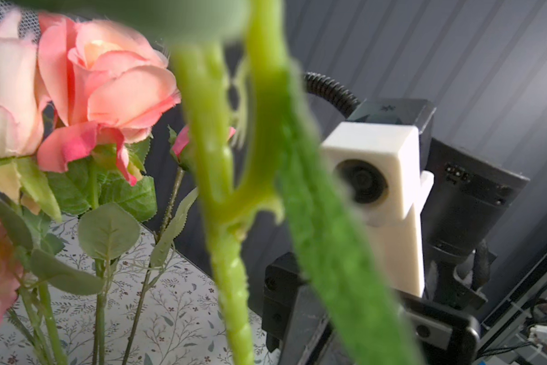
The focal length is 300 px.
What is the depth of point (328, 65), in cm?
68.5
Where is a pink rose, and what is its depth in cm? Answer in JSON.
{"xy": [109, 82], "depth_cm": 14.2}
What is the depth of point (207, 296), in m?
0.80
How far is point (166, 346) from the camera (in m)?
0.62
